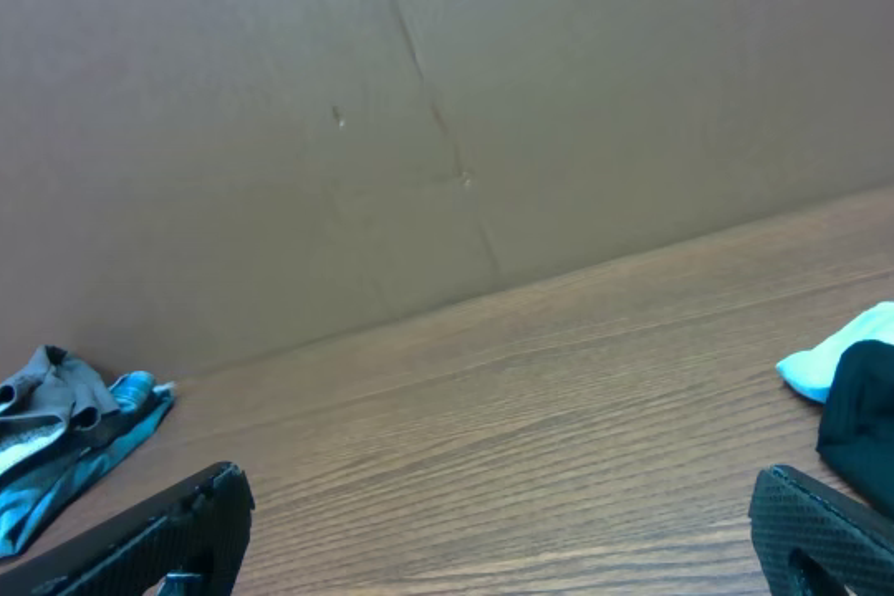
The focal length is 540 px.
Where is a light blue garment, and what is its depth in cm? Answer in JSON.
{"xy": [32, 495], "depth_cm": 50.3}
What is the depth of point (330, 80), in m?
0.558
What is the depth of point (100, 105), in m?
0.576
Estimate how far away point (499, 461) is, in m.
0.387
